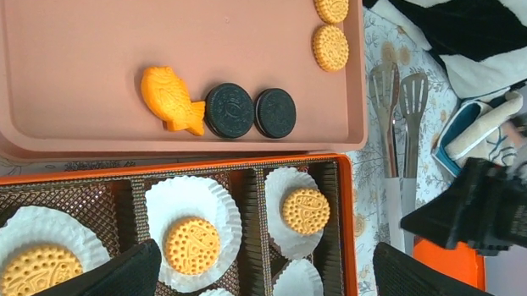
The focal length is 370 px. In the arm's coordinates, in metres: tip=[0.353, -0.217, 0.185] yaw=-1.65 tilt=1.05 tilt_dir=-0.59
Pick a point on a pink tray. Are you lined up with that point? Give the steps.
Pink tray: at (68, 46)
Going straight down, the gripper lands at: (143, 226)
Error right in the image ~ -0.041 m
Error up in the image ~ 0.121 m
Image right, in the arm's axes = (cos(yaw), sin(yaw)) = (cos(-1.65), sin(-1.65)) = (-0.079, -0.997)
Image up, in the arm's axes = (-sin(yaw), cos(yaw)) = (0.997, -0.079)
Move = error right * image right + error up * image up = -0.041 * (-0.079, -0.997) + 0.121 * (0.997, -0.079) = (0.124, 0.031) m
Goal = tip + move = (0.353, -0.217) + (0.124, 0.031) = (0.477, -0.186) m
Length of the move = sqrt(0.124**2 + 0.031**2) = 0.128 m
Lined up (within 0.02 m)? 0.128 >= 0.02, so no
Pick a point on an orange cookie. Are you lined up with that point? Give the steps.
Orange cookie: at (192, 247)
Going straight down, the gripper lands at: (143, 226)
Error right in the image ~ 0.052 m
Error up in the image ~ -0.022 m
Image right, in the arm's axes = (cos(yaw), sin(yaw)) = (cos(-1.65), sin(-1.65)) = (-0.079, -0.997)
Image up, in the arm's axes = (-sin(yaw), cos(yaw)) = (0.997, -0.079)
Move = error right * image right + error up * image up = 0.052 * (-0.079, -0.997) + (-0.022) * (0.997, -0.079) = (-0.026, -0.050) m
Goal = tip + move = (0.353, -0.217) + (-0.026, -0.050) = (0.327, -0.267) m
Length of the move = sqrt((-0.026)**2 + (-0.050)**2) = 0.056 m
Lined up (within 0.02 m)? 0.056 >= 0.02, so no
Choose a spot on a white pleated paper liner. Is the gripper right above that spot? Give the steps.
White pleated paper liner: at (40, 226)
Going straight down, the gripper lands at: (143, 226)
Error right in the image ~ -0.056 m
Error up in the image ~ 0.001 m
Image right, in the arm's axes = (cos(yaw), sin(yaw)) = (cos(-1.65), sin(-1.65)) = (-0.079, -0.997)
Image up, in the arm's axes = (-sin(yaw), cos(yaw)) = (0.997, -0.079)
Move = error right * image right + error up * image up = -0.056 * (-0.079, -0.997) + 0.001 * (0.997, -0.079) = (0.005, 0.056) m
Goal = tip + move = (0.353, -0.217) + (0.005, 0.056) = (0.358, -0.161) m
Length of the move = sqrt(0.005**2 + 0.056**2) = 0.056 m
Lined up (within 0.02 m)? 0.056 >= 0.02, so no
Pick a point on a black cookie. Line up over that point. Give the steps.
Black cookie: at (274, 104)
Going straight down, the gripper lands at: (143, 226)
Error right in the image ~ 0.127 m
Error up in the image ~ 0.106 m
Image right, in the arm's axes = (cos(yaw), sin(yaw)) = (cos(-1.65), sin(-1.65)) = (-0.079, -0.997)
Image up, in the arm's axes = (-sin(yaw), cos(yaw)) = (0.997, -0.079)
Move = error right * image right + error up * image up = 0.127 * (-0.079, -0.997) + 0.106 * (0.997, -0.079) = (0.096, -0.135) m
Goal = tip + move = (0.353, -0.217) + (0.096, -0.135) = (0.449, -0.352) m
Length of the move = sqrt(0.096**2 + (-0.135)**2) = 0.166 m
Already lined up (within 0.02 m)? 0.166 >= 0.02, so no
